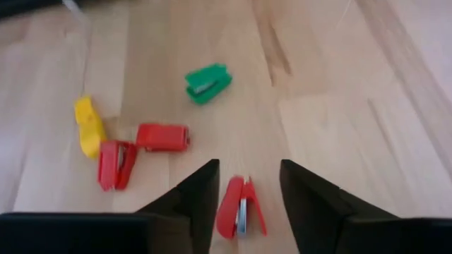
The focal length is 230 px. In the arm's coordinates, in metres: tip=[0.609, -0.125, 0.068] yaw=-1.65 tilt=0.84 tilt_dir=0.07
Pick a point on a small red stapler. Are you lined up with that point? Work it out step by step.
Small red stapler: at (240, 207)
Spot straight below the gripper: (256, 190)
Gap right in the picture ≈ -0.011 m
Gap up in the picture ≈ -0.011 m
Picture right, in the arm's axes = (cos(yaw), sin(yaw)) = (cos(-1.65), sin(-1.65)) = (-0.079, -0.997)
Picture up, in the arm's axes = (-sin(yaw), cos(yaw)) = (0.997, -0.079)
Move = gap right × picture right + gap up × picture up = -0.011 × (-0.079, -0.997) + (-0.011) × (0.997, -0.079) = (-0.010, 0.012) m
Goal = tip + move = (0.609, -0.125) + (-0.010, 0.012) = (0.599, -0.113) m
Distance to move = √((-0.010)² + 0.012²) = 0.016 m
Lined up (within 0.02 m)? 0.016 < 0.02, so yes
